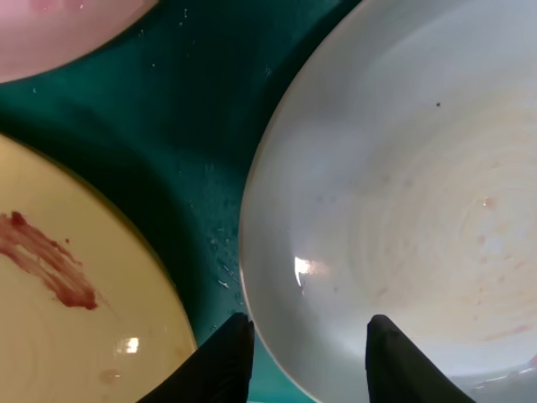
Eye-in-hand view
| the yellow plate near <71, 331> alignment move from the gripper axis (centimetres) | left: 8.6 / down: 2.8 |
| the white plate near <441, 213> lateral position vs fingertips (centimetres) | right: 4.7 |
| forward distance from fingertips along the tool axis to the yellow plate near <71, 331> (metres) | 0.026 |
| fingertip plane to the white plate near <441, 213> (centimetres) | 4.2 |
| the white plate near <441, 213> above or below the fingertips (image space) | above |
